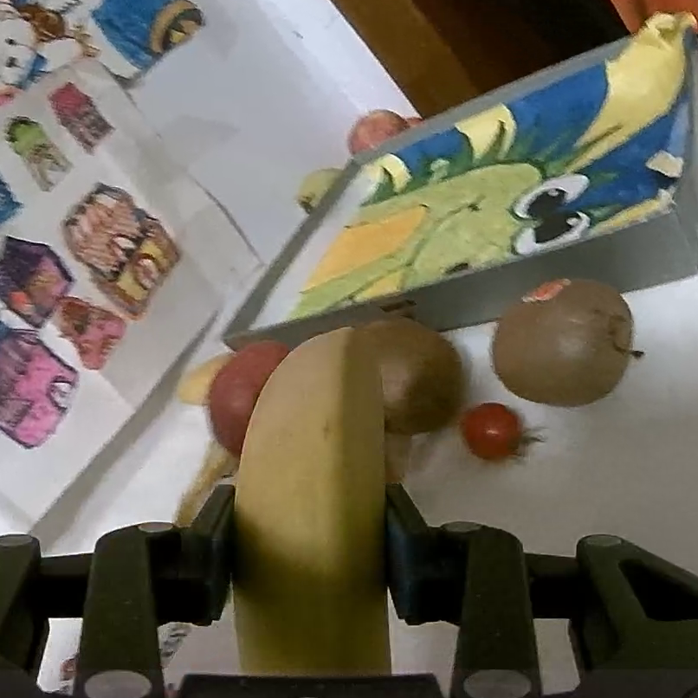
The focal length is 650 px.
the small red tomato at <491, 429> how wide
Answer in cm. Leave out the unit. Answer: 2.5
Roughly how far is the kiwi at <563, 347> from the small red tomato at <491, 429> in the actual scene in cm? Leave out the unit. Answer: 4.5
